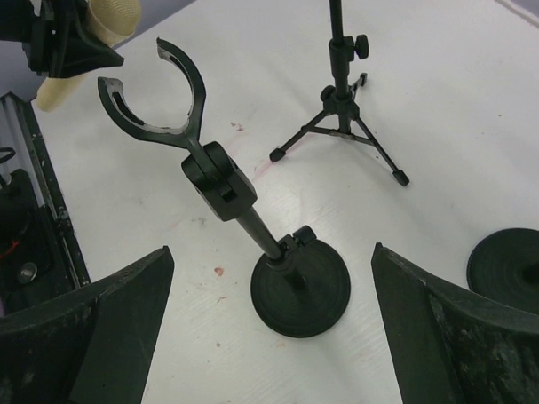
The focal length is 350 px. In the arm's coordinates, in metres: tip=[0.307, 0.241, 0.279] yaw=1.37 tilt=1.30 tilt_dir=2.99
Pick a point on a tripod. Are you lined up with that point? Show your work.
Tripod: pixel (338, 97)
Spot straight below the gripper: (323, 323)
Error right in the image ≈ 0.038 m
Error up in the image ≈ 0.231 m
Image right, in the arm's axes = (cos(yaw), sin(yaw)) = (cos(1.37), sin(1.37)) = (0.199, 0.980)
Image up, in the arm's axes = (-sin(yaw), cos(yaw)) = (-0.980, 0.199)
Move = error right × image right + error up × image up = 0.038 × (0.199, 0.980) + 0.231 × (-0.980, 0.199) = (-0.219, 0.083) m
New position = tip + move = (0.307, 0.241) + (-0.219, 0.083) = (0.088, 0.324) m
Length of the move = √((-0.219)² + 0.083²) = 0.234 m
Lined up (within 0.02 m)? 0.234 ≥ 0.02, so no
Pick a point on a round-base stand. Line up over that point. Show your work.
Round-base stand: pixel (298, 313)
Spot straight below the gripper: (323, 323)
Error right in the image ≈ -0.026 m
Error up in the image ≈ 0.010 m
Image right, in the arm's axes = (cos(yaw), sin(yaw)) = (cos(1.37), sin(1.37)) = (0.199, 0.980)
Image up, in the arm's axes = (-sin(yaw), cos(yaw)) = (-0.980, 0.199)
Move = error right × image right + error up × image up = -0.026 × (0.199, 0.980) + 0.010 × (-0.980, 0.199) = (-0.015, -0.023) m
New position = tip + move = (0.307, 0.241) + (-0.015, -0.023) = (0.292, 0.218) m
Length of the move = √((-0.015)² + (-0.023)²) = 0.027 m
Lined up already (within 0.02 m)? 0.027 ≥ 0.02, so no
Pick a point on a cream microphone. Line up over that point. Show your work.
Cream microphone: pixel (113, 14)
Spot straight below the gripper: (323, 323)
Error right in the image ≈ -0.187 m
Error up in the image ≈ 0.294 m
Image right, in the arm's axes = (cos(yaw), sin(yaw)) = (cos(1.37), sin(1.37)) = (0.199, 0.980)
Image up, in the arm's axes = (-sin(yaw), cos(yaw)) = (-0.980, 0.199)
Move = error right × image right + error up × image up = -0.187 × (0.199, 0.980) + 0.294 × (-0.980, 0.199) = (-0.325, -0.125) m
New position = tip + move = (0.307, 0.241) + (-0.325, -0.125) = (-0.018, 0.116) m
Length of the move = √((-0.325)² + (-0.125)²) = 0.348 m
Lined up already (within 0.02 m)? 0.348 ≥ 0.02, so no
